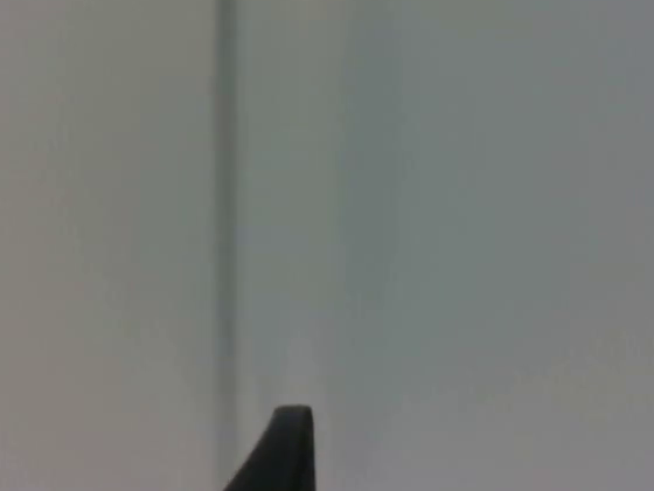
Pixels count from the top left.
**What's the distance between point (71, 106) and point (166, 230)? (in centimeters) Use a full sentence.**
Measured point to point, point (71, 106) and point (166, 230) are 7.6 cm apart.

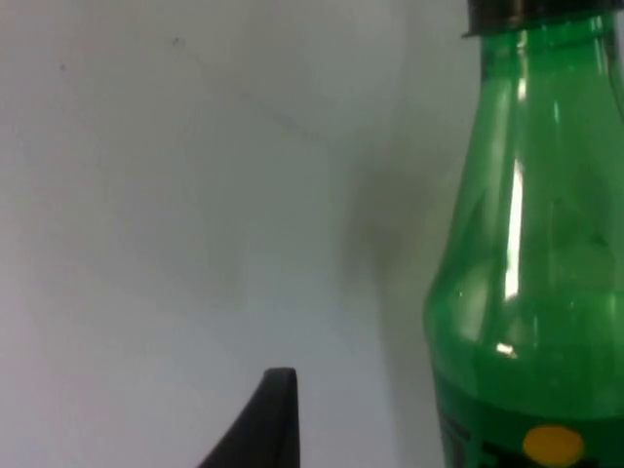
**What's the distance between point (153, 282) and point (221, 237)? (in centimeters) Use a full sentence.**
Measured point to point, point (153, 282) and point (221, 237) are 2.1 cm apart.

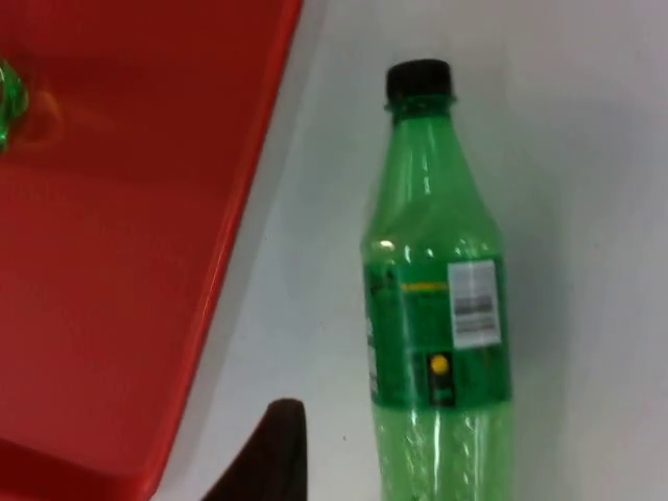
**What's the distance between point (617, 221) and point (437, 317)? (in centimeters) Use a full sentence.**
Measured point to point, point (617, 221) and point (437, 317) are 11.3 cm apart.

